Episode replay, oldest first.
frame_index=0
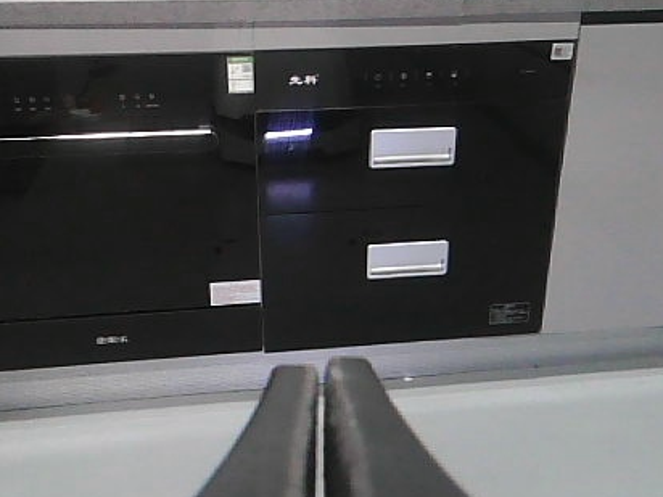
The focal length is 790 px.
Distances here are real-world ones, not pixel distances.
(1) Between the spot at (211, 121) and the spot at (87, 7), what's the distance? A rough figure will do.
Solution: 0.3 meters
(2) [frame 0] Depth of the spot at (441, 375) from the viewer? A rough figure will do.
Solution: 1.7 meters
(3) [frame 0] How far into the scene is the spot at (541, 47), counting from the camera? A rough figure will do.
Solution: 1.4 meters
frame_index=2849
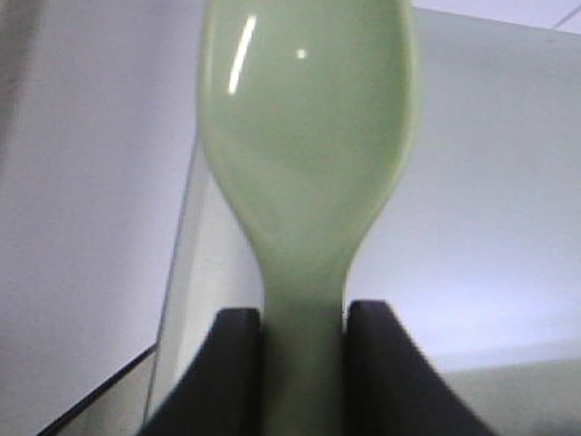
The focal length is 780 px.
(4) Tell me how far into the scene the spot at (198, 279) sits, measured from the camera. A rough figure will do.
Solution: 1.1 meters
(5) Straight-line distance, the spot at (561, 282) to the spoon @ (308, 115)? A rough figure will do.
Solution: 1.1 meters
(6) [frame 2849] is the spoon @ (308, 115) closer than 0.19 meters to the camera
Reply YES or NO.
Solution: YES
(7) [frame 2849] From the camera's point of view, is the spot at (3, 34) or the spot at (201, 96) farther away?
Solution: The spot at (3, 34)
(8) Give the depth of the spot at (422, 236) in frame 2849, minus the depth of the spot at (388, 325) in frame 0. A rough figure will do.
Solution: -0.5 meters
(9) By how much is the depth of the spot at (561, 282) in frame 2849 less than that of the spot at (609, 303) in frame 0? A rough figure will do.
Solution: 0.5 meters
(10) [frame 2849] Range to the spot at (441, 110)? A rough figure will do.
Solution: 1.2 meters
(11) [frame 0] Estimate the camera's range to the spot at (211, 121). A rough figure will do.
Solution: 1.4 meters
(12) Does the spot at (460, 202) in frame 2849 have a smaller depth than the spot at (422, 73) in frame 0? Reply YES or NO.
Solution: YES
